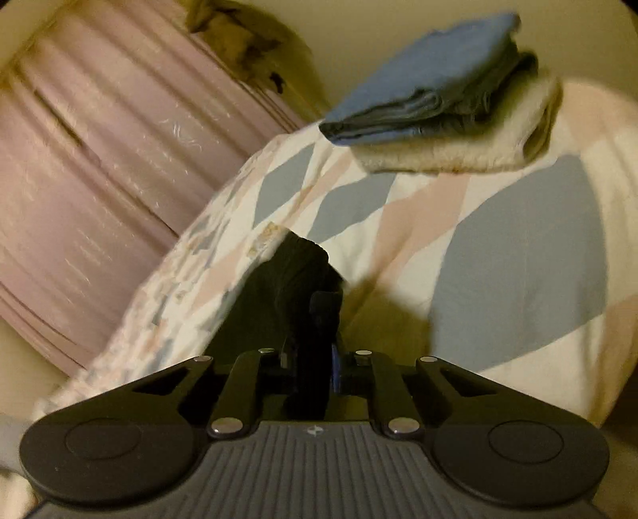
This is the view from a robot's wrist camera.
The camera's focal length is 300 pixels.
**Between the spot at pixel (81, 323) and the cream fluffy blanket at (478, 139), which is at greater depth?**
the spot at pixel (81, 323)

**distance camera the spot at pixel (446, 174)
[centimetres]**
28.5 cm

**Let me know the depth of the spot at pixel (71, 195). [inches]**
54.4 in

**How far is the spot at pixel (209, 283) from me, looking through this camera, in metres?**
0.595 m

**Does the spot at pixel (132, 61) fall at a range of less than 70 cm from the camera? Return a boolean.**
false

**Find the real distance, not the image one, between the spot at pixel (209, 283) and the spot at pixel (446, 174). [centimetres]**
49.3 cm

